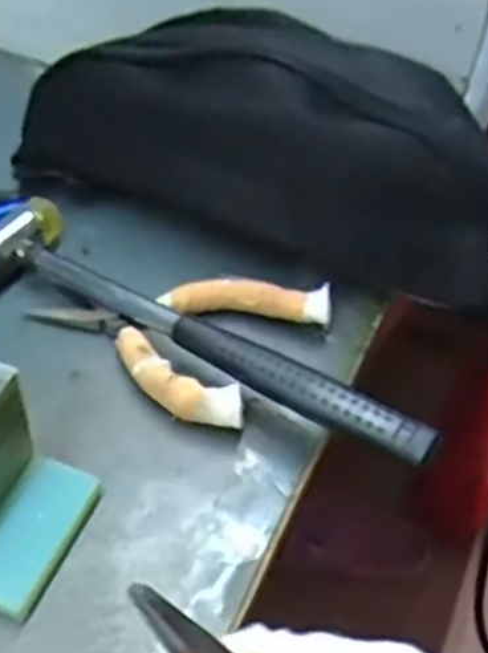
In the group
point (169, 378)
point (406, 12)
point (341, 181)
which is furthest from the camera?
point (406, 12)

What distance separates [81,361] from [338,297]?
0.440 feet

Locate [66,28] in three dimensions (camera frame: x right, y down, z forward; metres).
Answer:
(-0.118, -0.198, 0.579)

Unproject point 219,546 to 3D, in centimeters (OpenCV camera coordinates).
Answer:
(-1.0, 8.9, 34.6)

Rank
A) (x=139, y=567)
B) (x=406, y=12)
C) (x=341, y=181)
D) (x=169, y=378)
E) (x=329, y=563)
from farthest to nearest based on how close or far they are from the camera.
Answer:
(x=329, y=563), (x=406, y=12), (x=341, y=181), (x=169, y=378), (x=139, y=567)

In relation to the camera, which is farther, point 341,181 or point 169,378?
point 341,181

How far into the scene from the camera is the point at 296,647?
0.778 ft

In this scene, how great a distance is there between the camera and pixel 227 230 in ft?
1.524

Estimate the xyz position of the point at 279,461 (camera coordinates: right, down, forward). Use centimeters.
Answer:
(1.6, 6.0, 38.4)

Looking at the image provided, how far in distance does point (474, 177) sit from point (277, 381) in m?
0.138

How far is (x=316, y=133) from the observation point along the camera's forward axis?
16.56 inches

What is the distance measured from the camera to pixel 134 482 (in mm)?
368

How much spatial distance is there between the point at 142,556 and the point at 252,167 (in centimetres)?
20.6

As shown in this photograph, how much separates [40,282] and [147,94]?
0.111m

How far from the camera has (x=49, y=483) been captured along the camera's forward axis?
34.9 centimetres

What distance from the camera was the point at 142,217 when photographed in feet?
1.560

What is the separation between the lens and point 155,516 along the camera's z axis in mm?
355

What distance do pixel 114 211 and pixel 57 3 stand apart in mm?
178

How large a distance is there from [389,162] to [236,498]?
0.172 meters

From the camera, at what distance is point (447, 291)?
0.431 m

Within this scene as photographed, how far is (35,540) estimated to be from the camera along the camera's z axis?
0.329 meters

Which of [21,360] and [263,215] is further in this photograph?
[263,215]
